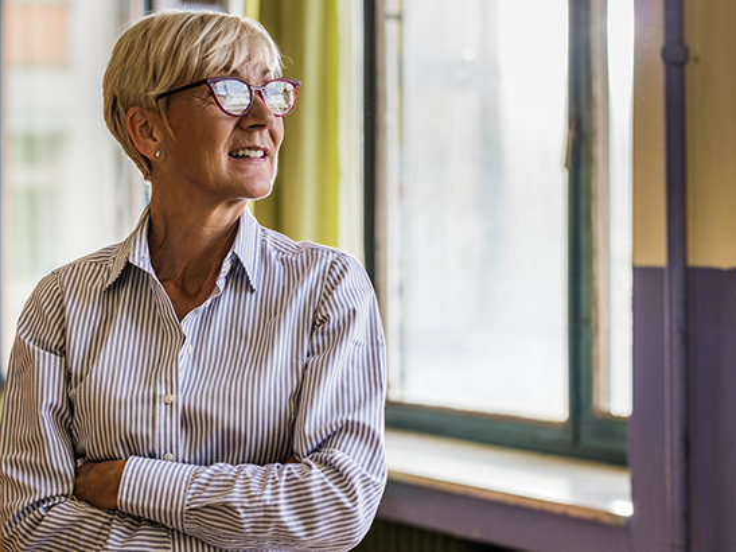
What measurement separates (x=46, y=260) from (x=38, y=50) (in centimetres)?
101

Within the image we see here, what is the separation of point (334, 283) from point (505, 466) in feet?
3.87

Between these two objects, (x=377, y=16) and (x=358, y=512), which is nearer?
(x=358, y=512)

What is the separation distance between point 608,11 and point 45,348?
146 cm

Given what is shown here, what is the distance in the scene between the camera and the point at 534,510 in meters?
2.07

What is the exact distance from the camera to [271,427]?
1311 millimetres

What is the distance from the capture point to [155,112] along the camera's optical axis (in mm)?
1405

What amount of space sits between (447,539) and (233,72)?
1.43 m

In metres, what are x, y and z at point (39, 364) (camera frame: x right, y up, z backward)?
(-0.48, -0.13, -1.35)

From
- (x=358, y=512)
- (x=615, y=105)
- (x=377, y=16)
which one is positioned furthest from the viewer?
(x=377, y=16)

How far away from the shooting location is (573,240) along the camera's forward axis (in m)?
2.41

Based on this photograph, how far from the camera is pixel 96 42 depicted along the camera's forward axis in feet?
13.8

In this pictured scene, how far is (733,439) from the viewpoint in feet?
5.77

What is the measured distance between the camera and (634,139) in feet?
6.20

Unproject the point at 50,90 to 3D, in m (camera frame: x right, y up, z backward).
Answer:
(-1.52, 0.88, -4.38)

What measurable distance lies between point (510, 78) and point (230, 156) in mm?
1459

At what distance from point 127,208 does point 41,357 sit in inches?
109

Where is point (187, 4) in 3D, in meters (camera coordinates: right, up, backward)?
(-0.72, 1.08, -3.65)

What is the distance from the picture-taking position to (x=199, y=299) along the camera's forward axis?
55.1 inches

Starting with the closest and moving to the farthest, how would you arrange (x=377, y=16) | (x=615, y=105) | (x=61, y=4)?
1. (x=615, y=105)
2. (x=377, y=16)
3. (x=61, y=4)

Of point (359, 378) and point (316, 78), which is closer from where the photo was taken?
point (359, 378)

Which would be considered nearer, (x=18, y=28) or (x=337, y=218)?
(x=337, y=218)

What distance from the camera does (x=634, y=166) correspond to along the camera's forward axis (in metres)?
1.90
